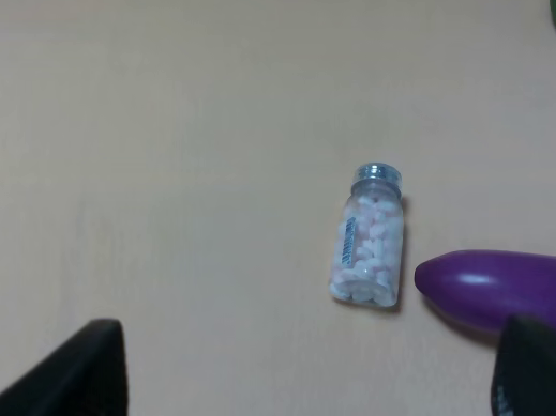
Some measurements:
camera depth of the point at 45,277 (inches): 16.1
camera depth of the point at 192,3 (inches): 21.2
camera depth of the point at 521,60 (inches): 19.8
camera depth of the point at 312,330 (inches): 15.4
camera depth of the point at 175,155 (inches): 18.0
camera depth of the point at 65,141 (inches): 18.3
